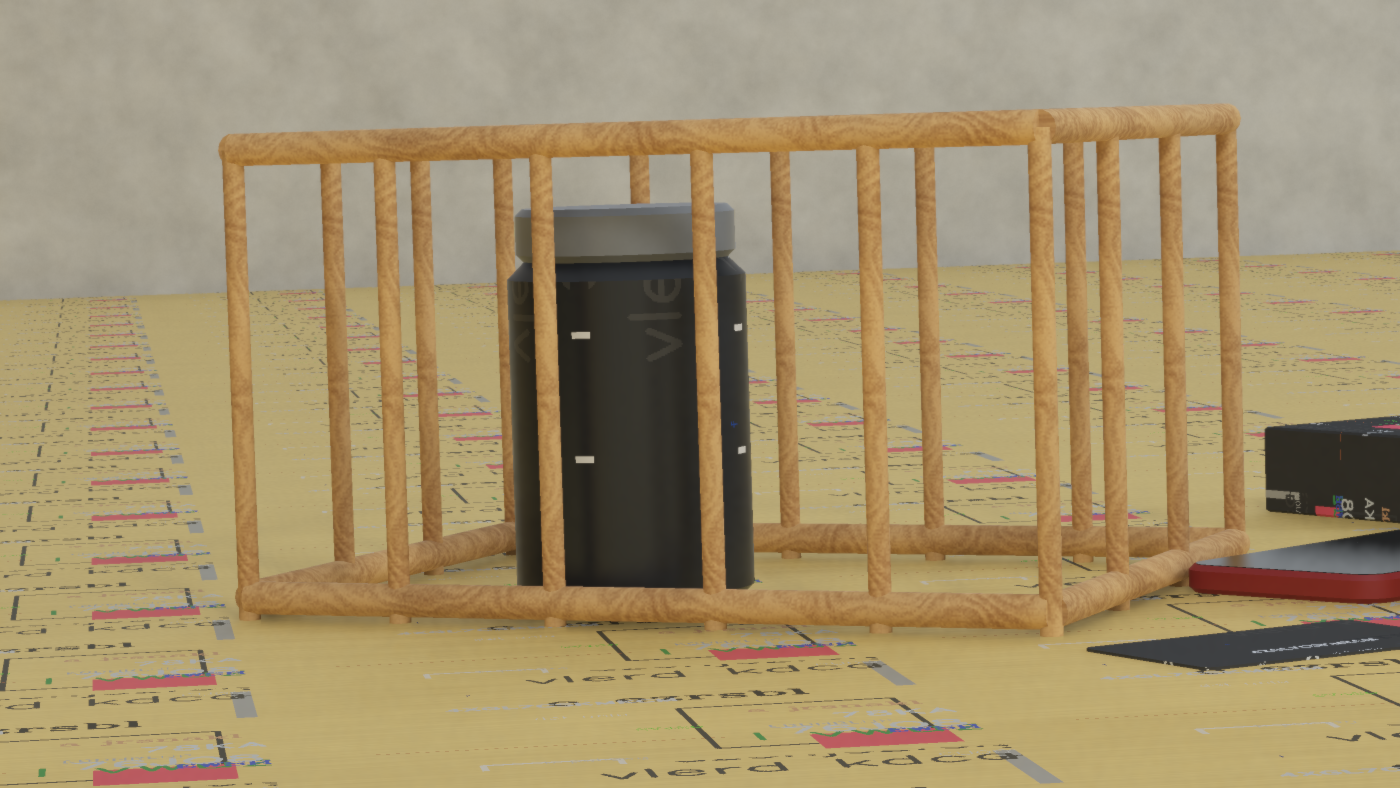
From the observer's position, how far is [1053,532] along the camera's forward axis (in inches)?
44.40

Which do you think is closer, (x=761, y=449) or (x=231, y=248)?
(x=231, y=248)

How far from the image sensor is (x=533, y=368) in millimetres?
1206

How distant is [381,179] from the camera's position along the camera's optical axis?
1197mm

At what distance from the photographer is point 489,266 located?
3748 mm

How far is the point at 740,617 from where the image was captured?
1163 mm

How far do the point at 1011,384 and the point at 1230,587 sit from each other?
95.4 centimetres

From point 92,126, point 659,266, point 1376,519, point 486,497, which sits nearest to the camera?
point 659,266

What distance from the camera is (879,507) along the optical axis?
45.12 inches

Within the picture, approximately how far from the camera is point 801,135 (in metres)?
1.145

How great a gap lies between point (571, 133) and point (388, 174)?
58 mm

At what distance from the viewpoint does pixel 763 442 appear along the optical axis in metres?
1.830

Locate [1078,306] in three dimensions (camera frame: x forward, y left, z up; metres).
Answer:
(1.306, -0.115, 0.027)

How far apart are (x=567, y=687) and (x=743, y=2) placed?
274.0cm

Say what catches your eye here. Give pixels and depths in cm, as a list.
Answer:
- jar (630, 398): 119.4 cm

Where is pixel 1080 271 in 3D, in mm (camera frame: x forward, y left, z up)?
(1305, -116, 37)

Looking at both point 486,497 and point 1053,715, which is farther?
point 486,497

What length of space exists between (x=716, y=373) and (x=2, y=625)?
8.94 inches
